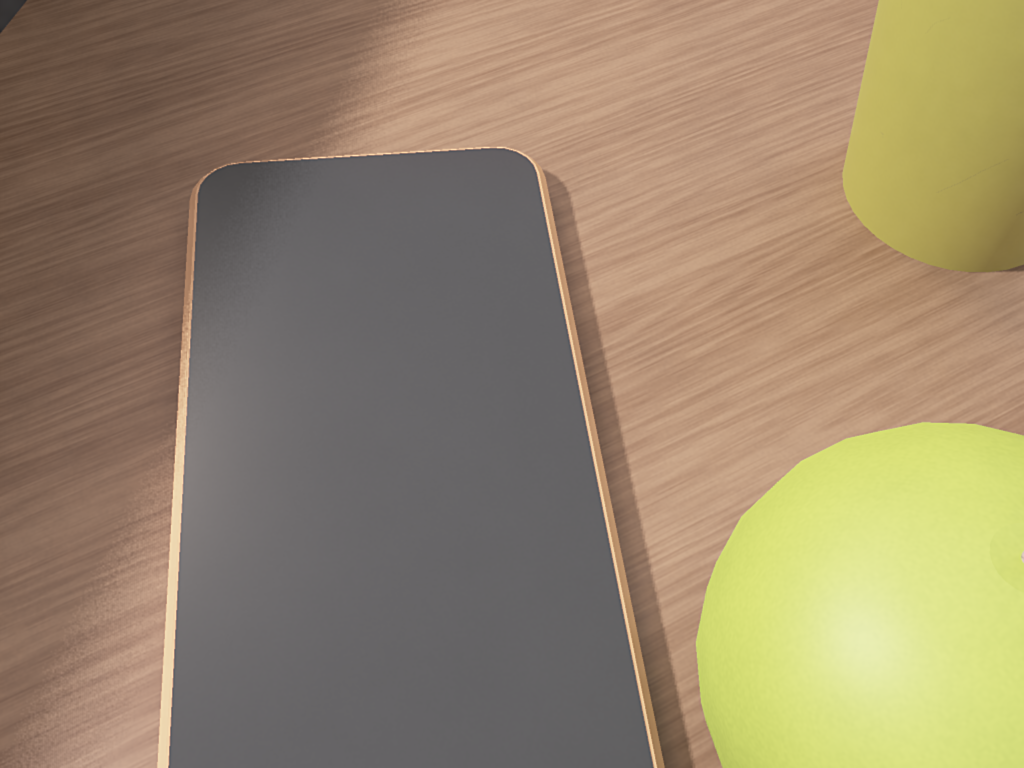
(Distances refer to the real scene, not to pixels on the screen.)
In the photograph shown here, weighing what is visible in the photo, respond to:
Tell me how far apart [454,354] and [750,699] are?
0.099 m

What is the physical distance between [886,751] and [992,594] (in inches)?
0.88

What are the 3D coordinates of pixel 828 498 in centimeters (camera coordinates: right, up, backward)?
(4.2, -1.5, -15.3)

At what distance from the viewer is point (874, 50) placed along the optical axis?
9.37 inches

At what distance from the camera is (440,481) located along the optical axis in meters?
0.209

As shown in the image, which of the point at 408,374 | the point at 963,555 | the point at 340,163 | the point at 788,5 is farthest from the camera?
the point at 788,5

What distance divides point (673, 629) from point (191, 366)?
0.337ft

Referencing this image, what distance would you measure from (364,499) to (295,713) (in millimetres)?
40

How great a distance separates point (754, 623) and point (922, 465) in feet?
0.099

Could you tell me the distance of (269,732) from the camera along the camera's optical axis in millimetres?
181

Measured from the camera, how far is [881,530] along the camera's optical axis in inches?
5.72

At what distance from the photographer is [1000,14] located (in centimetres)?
20.1

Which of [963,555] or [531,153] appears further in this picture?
[531,153]

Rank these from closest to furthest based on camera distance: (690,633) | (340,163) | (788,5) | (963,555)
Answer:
(963,555), (690,633), (340,163), (788,5)

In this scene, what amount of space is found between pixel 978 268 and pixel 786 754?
14.7 cm

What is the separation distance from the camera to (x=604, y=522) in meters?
0.205

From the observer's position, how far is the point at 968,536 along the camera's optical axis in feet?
0.465

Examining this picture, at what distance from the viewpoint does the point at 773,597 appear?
149 mm

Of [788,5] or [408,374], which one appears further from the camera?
[788,5]

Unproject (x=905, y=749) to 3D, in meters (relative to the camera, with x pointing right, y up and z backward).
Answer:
(0.046, -0.043, -0.135)

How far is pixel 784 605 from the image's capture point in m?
0.147

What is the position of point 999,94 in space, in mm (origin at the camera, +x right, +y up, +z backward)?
(90, 53, -213)

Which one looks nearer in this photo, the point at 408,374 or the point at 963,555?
the point at 963,555
